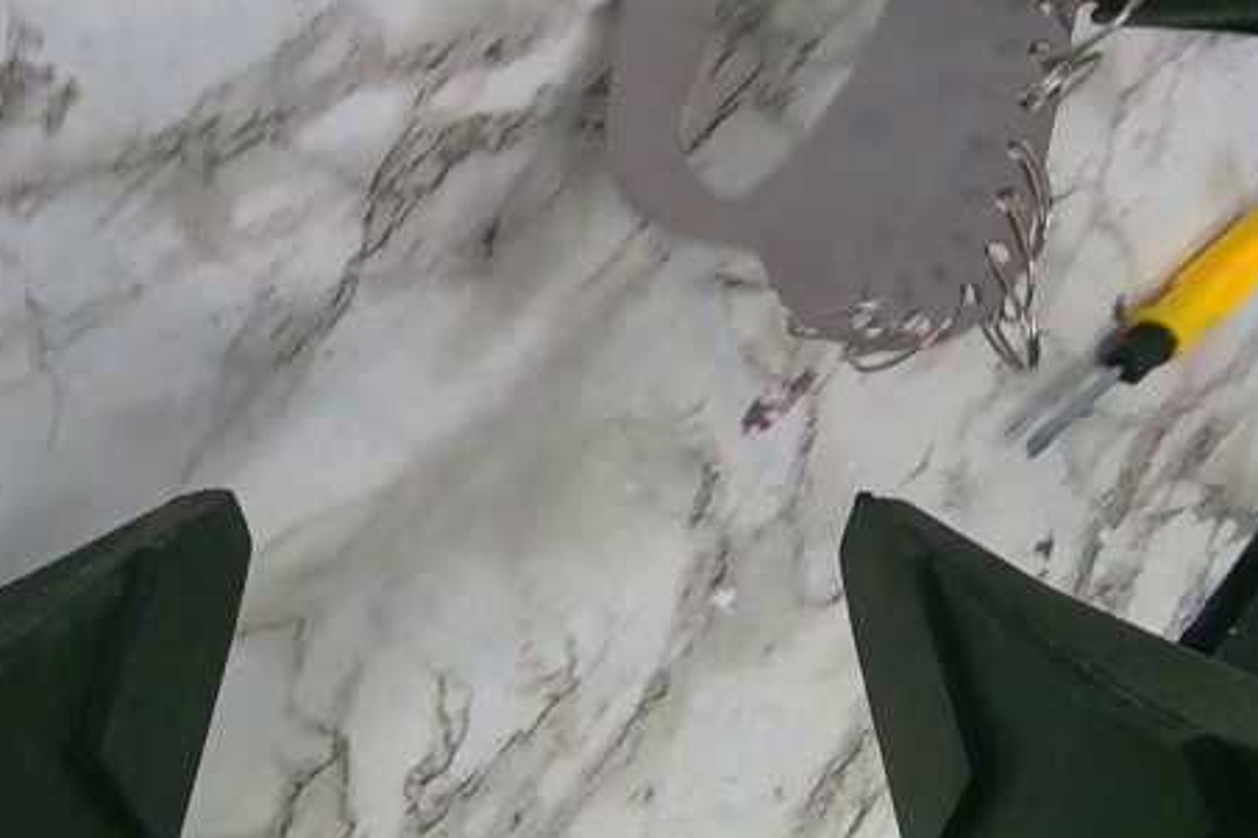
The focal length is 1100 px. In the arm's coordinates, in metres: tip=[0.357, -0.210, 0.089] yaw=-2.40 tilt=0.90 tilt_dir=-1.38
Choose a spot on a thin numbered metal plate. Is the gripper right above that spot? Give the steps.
Thin numbered metal plate: at (880, 218)
Where the gripper would land: (348, 440)
Gap right in the picture ≈ 0.072 m
Gap up in the picture ≈ 0.042 m
Picture right, in the arm's axes = (cos(yaw), sin(yaw)) = (cos(-2.40), sin(-2.40)) = (-0.737, -0.675)
Picture up, in the arm's axes = (-sin(yaw), cos(yaw)) = (0.675, -0.737)
Move = gap right × picture right + gap up × picture up = 0.072 × (-0.737, -0.675) + 0.042 × (0.675, -0.737) = (-0.025, -0.080) m
Goal = tip + move = (0.357, -0.210) + (-0.025, -0.080) = (0.332, -0.290) m
Length of the move = √((-0.025)² + (-0.080)²) = 0.084 m
Lined up (within 0.02 m)? 0.084 ≥ 0.02, so no
